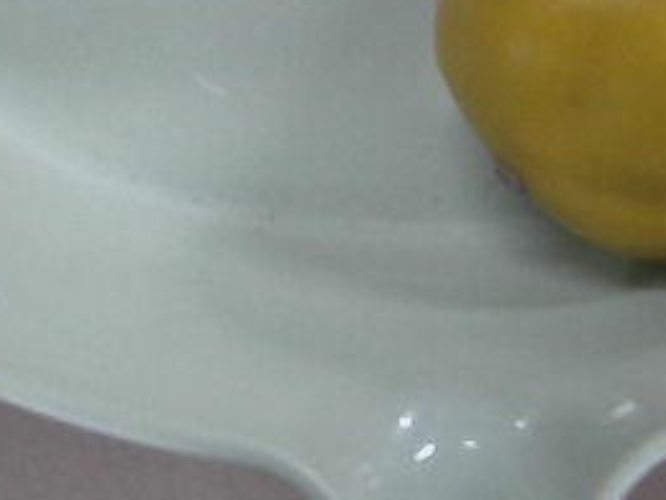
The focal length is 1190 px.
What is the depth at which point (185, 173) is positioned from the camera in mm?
183

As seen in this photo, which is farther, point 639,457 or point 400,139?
point 400,139

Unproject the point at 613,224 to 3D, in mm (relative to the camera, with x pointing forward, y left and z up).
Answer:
(153, -36, 3)

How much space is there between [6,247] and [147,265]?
0.019m

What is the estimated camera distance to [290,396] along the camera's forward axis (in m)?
0.149

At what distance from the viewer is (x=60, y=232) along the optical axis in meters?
0.169

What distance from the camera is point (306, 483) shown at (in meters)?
0.138

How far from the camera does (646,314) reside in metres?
0.156

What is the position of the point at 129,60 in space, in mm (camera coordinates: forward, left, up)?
(182, 31, 29)

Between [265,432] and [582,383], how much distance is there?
0.040 metres

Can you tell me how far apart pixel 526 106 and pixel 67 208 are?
0.069 metres

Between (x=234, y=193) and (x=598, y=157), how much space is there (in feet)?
0.198

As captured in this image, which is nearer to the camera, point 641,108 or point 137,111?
point 641,108

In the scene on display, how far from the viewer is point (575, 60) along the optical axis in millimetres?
141

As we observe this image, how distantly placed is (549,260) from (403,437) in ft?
0.134

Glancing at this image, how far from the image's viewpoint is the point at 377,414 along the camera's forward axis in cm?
14.8

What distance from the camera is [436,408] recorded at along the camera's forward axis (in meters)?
0.148

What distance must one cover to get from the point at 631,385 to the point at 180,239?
70 mm

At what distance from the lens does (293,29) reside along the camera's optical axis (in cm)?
18.1

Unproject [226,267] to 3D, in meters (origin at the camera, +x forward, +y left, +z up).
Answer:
(0.173, 0.015, -0.003)

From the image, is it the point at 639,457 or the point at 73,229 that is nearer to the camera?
the point at 639,457
